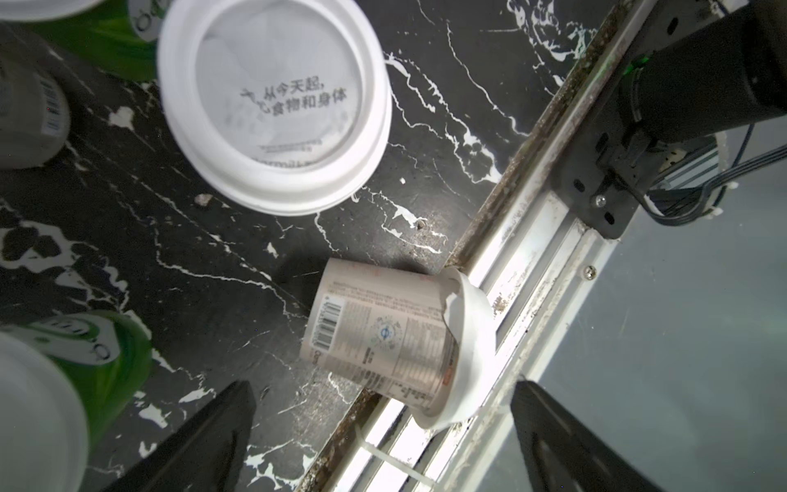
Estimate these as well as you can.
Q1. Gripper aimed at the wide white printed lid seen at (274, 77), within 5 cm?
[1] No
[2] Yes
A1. 1

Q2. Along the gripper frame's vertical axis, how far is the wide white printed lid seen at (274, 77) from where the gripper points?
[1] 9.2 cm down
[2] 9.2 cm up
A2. 2

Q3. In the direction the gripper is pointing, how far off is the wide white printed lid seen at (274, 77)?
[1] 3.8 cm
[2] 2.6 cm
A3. 1

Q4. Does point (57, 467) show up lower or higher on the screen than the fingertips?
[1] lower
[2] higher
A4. 1

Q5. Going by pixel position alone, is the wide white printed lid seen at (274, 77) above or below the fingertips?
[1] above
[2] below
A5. 1

